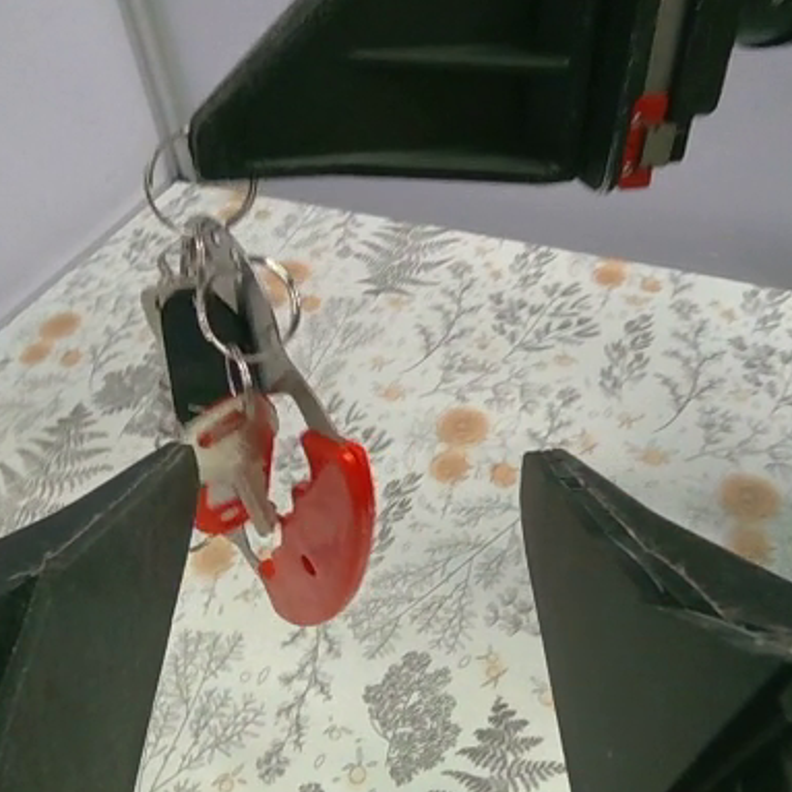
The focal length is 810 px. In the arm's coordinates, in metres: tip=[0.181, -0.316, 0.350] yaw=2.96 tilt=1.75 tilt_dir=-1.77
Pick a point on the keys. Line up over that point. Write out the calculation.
Keys: pixel (216, 346)
Going straight down, the gripper lands: below the picture
Gap right in the picture ≈ -0.031 m
Gap up in the picture ≈ 0.037 m
Picture right, in the arm's axes = (cos(yaw), sin(yaw)) = (cos(2.96), sin(2.96)) = (-0.984, 0.181)
Picture up, in the arm's axes = (-sin(yaw), cos(yaw)) = (-0.181, -0.984)
Move = gap right * picture right + gap up * picture up = -0.031 * (-0.984, 0.181) + 0.037 * (-0.181, -0.984) = (0.024, -0.042) m
Goal = tip + move = (0.181, -0.316) + (0.024, -0.042) = (0.205, -0.358) m
Length of the move = sqrt(0.024^2 + (-0.042)^2) = 0.048 m
Lined up before the move (within 0.02 m)? 0.048 >= 0.02, so no
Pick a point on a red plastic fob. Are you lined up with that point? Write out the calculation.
Red plastic fob: pixel (319, 526)
Going straight down, the gripper lands: below the picture
Gap right in the picture ≈ -0.013 m
Gap up in the picture ≈ 0.023 m
Picture right, in the arm's axes = (cos(yaw), sin(yaw)) = (cos(2.96), sin(2.96)) = (-0.984, 0.181)
Picture up, in the arm's axes = (-sin(yaw), cos(yaw)) = (-0.181, -0.984)
Move = gap right * picture right + gap up * picture up = -0.013 * (-0.984, 0.181) + 0.023 * (-0.181, -0.984) = (0.009, -0.025) m
Goal = tip + move = (0.181, -0.316) + (0.009, -0.025) = (0.190, -0.341) m
Length of the move = sqrt(0.009^2 + (-0.025)^2) = 0.027 m
Lined up (within 0.02 m)? 0.027 >= 0.02, so no
